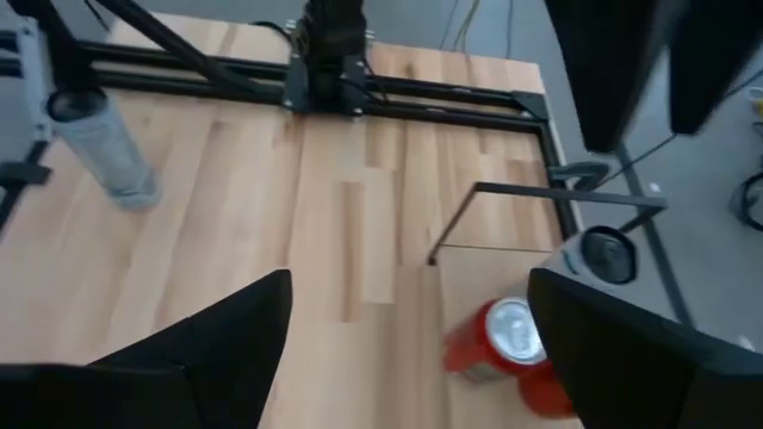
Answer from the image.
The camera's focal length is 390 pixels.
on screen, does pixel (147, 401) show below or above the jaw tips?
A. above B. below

B

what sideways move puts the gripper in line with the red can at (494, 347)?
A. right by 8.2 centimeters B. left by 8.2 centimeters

A

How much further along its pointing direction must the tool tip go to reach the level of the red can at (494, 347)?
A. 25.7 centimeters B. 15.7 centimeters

B

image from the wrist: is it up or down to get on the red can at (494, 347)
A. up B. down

B

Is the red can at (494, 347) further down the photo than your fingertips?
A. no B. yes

B

